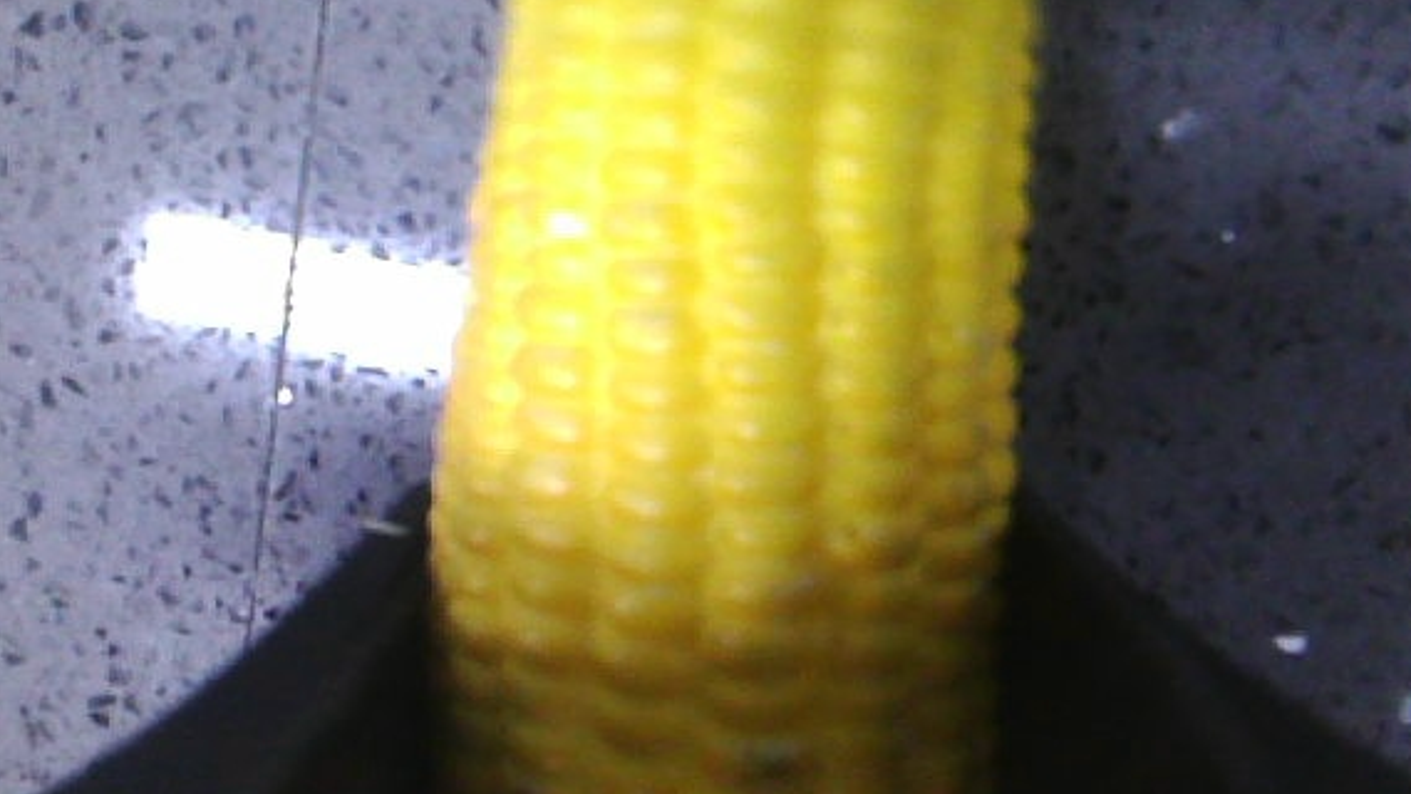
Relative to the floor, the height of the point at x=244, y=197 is 0 cm.
